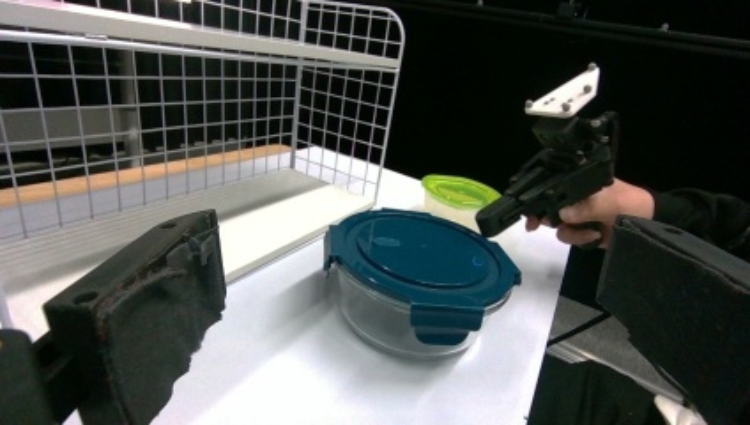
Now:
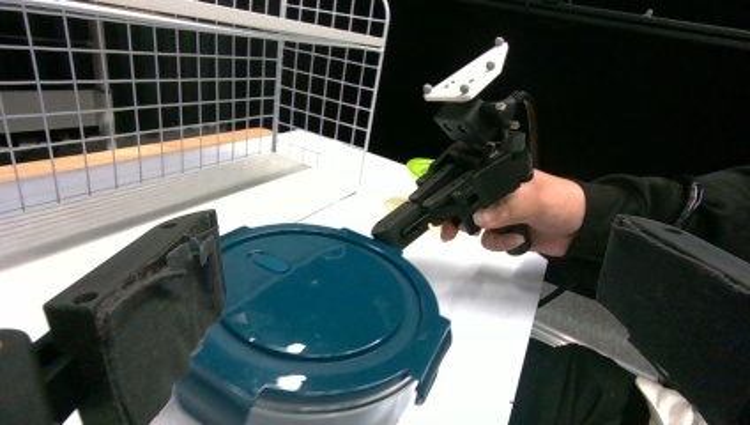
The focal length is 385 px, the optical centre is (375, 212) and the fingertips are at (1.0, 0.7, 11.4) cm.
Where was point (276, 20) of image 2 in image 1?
[295, 46]
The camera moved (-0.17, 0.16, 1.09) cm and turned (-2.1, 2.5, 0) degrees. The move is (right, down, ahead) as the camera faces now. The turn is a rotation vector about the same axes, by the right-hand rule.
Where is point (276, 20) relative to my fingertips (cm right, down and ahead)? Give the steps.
Match in image 1: (295, 46)
Lens distortion: small
With the camera's turn undone = (295, 46) rotated by (2.1, -2.5, 0) degrees = (276, 27)
Disparity in y = 27 − 20 = 7 px, too small to triangulate
Estimated depth ≈ 29.6 cm
Right of the camera = (x − centre x) × depth ÷ focal length = (276 − 375) × 29.6 ÷ 385 = -7.6 cm
Down from the camera = (y − centre y) × depth ÷ focal length = (20 − 212) × 29.6 ÷ 385 = -14.8 cm
Offset = (right, down, depth) − fingertips = (-7.6, -14.8, 29.6) − (1.0, 0.7, 11.4) = (-8.6, -15.5, 18.2) cm
Between the fingers? no
